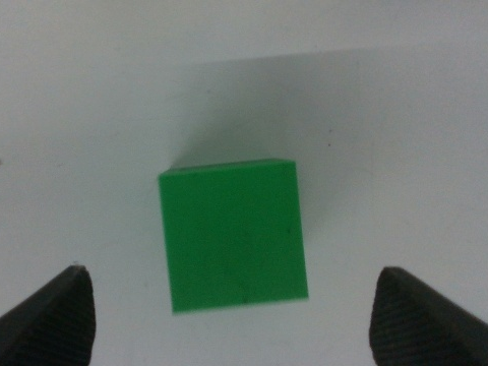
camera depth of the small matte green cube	6.4 inches
